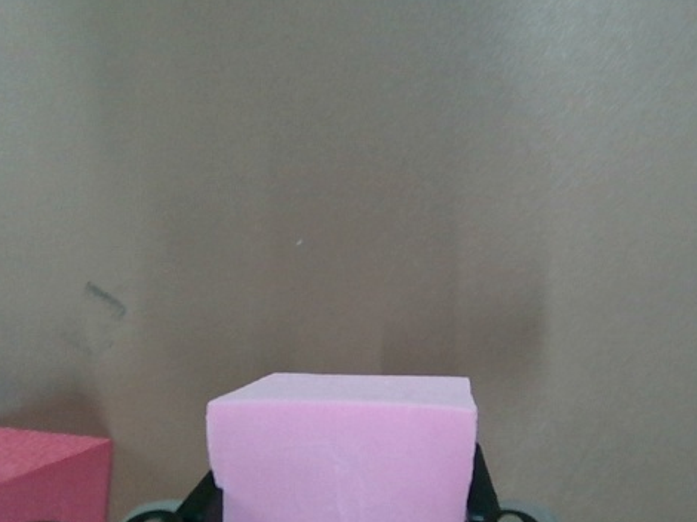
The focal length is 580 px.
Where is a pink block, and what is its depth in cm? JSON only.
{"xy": [343, 472], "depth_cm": 12.5}
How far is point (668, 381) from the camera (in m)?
0.194
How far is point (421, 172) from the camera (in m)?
0.208
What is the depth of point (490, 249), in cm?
20.4
